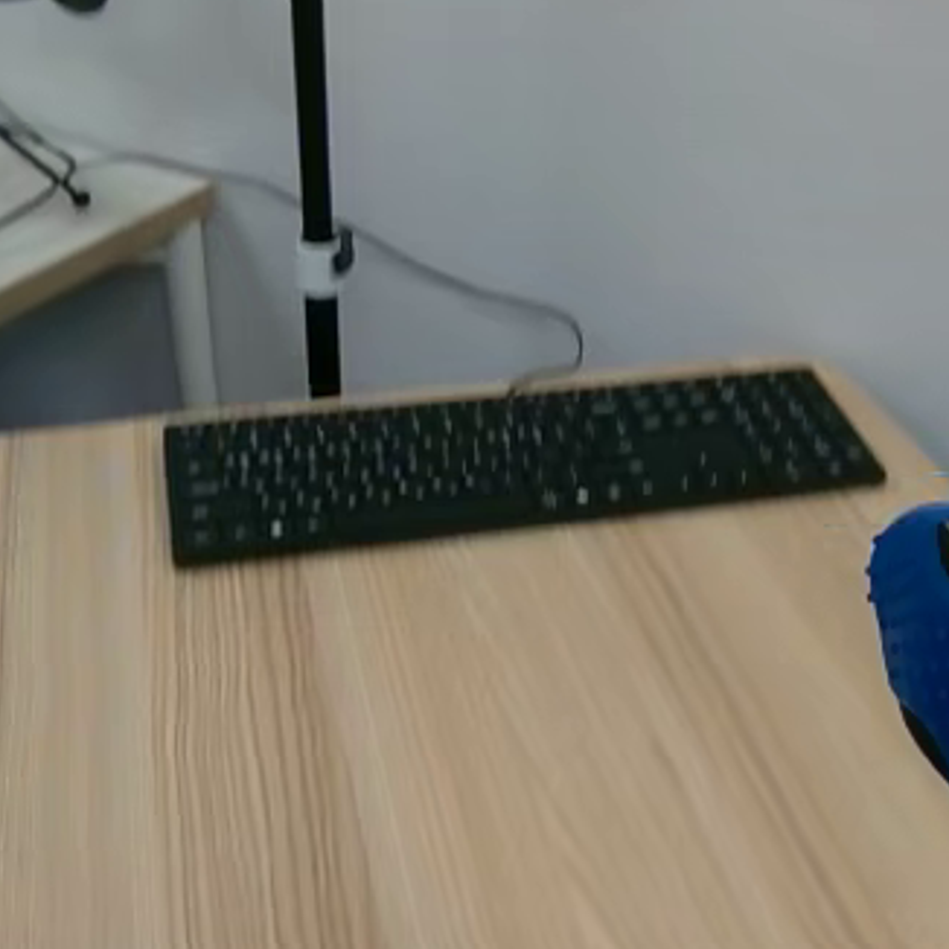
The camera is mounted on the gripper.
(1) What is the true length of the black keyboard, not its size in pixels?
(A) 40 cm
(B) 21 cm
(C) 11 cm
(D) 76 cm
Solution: (A)
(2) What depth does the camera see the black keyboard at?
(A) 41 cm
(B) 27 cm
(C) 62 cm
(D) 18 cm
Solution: (C)
